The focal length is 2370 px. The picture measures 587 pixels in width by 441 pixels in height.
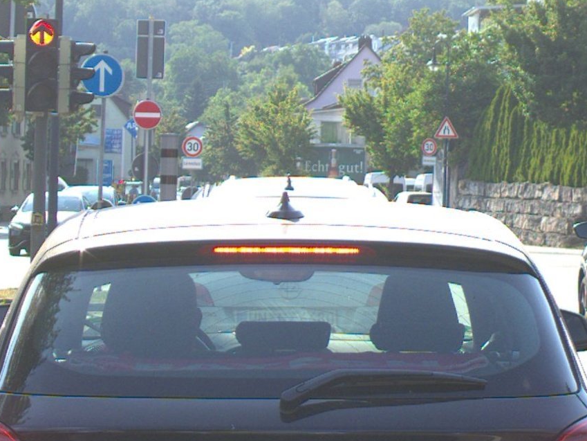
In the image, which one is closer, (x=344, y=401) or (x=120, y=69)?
(x=344, y=401)

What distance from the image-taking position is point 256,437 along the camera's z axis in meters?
4.88

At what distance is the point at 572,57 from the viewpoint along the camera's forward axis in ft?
201

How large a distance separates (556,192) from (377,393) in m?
67.1

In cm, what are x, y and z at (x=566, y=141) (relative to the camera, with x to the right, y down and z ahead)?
(830, -238, 7202)

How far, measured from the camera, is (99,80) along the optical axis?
32.5m

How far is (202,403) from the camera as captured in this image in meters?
4.99

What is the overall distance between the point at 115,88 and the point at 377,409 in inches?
1105

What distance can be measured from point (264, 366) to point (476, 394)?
511 millimetres

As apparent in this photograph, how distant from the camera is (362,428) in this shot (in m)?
4.89

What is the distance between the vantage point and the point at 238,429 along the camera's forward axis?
4886 millimetres

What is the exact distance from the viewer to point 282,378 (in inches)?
209

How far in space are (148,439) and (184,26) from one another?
4558 centimetres

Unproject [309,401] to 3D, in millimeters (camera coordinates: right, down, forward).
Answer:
(33, 375, 4930)

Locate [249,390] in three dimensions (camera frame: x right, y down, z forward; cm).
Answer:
(-9, 37, 513)

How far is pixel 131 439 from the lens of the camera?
499cm

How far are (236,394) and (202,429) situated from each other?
0.12m

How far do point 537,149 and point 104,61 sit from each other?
44.9 metres

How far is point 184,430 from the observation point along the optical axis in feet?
16.3
